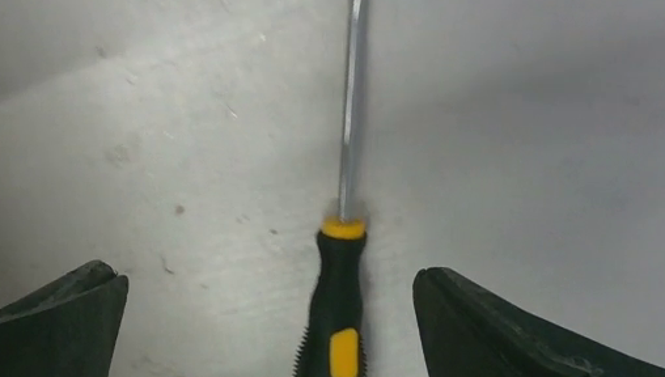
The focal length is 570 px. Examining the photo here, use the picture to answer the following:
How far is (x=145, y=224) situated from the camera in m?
0.250

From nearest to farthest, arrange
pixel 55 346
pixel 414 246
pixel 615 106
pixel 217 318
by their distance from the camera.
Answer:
1. pixel 55 346
2. pixel 615 106
3. pixel 414 246
4. pixel 217 318

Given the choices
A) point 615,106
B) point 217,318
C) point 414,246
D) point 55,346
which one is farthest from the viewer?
point 217,318

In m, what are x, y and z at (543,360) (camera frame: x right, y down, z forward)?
(0.030, 0.024, 0.082)

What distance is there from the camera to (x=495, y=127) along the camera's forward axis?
22.1 cm

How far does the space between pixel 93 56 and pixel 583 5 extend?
0.189m

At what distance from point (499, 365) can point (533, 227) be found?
14.6cm

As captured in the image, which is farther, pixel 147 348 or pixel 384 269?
pixel 147 348

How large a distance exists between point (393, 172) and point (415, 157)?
0.010 metres

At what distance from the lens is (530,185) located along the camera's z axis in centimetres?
22.6

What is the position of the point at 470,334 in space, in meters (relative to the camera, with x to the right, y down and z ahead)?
(0.025, 0.027, 0.107)

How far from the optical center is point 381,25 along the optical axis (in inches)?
8.48

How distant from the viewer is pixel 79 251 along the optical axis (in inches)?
10.19

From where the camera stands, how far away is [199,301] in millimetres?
258

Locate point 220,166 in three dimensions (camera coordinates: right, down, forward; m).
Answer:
(-0.048, -0.009, 0.238)

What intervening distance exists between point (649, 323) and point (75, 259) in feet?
0.821

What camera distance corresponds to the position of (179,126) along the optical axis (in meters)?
0.235

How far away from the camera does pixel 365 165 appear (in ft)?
0.758

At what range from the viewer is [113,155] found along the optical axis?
9.56 inches

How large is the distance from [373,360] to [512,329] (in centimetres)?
16.8

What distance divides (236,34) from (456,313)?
0.491 feet

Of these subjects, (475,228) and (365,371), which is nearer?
(475,228)

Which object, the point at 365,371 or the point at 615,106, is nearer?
the point at 615,106
